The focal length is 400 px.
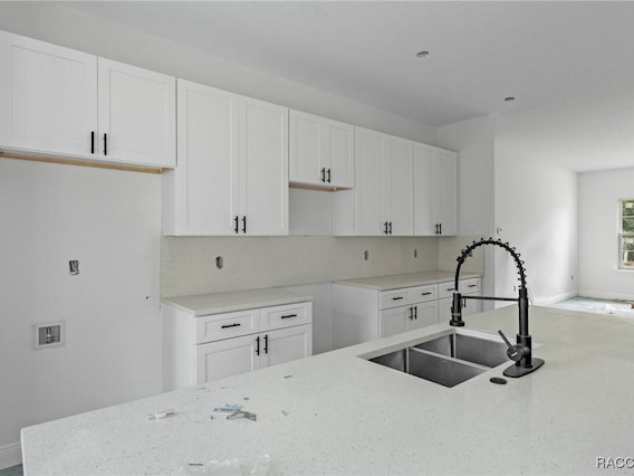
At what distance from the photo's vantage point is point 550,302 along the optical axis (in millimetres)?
7734

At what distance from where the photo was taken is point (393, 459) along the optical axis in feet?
2.86

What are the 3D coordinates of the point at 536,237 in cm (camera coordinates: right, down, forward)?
(399, -1, 722)

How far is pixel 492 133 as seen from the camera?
187 inches

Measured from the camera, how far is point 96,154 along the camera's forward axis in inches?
91.6

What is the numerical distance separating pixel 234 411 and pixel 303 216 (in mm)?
2793

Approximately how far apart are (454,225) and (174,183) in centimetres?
356

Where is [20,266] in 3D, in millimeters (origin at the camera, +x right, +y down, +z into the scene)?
(-1747, 168, 2377)

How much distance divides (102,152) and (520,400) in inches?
94.5

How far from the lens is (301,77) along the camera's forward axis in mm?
3648

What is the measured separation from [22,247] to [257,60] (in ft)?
7.11

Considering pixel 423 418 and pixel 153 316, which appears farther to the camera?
pixel 153 316

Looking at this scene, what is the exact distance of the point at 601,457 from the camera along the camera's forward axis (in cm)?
88

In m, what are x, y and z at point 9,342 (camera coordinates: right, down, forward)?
(-1.78, 0.61, 2.34)

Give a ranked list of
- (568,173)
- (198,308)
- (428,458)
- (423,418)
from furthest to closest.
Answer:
(568,173) > (198,308) > (423,418) > (428,458)

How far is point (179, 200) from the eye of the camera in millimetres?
2671

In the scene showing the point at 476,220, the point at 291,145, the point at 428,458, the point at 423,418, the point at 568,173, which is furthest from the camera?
the point at 568,173

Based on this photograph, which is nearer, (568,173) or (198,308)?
(198,308)

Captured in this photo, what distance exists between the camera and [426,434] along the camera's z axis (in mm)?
973

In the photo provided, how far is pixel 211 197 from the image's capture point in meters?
2.81

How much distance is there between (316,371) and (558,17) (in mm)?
2716

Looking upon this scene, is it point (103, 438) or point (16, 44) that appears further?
point (16, 44)

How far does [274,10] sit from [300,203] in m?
1.66
